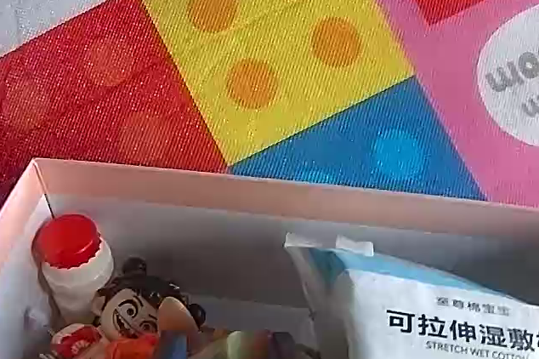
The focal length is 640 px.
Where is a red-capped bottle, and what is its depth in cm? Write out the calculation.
Pixel: (73, 261)
Opposite edges: (55, 217), (92, 298)
Size in the image = √((92 − 55)² + (298 − 217)²) = 89 px
True size ≈ 3.1 cm
Depth = focal length × true size / size in the image = 640 × 3.1 / 89 = 22.3 cm
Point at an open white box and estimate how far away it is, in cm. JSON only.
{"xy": [299, 188], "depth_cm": 19.8}
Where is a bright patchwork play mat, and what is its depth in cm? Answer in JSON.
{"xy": [273, 31], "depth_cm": 28.2}
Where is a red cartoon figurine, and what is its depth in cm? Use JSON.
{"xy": [129, 327], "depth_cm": 20.6}
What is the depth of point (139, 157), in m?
0.278
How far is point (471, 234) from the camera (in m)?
0.192
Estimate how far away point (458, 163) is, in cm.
27.3
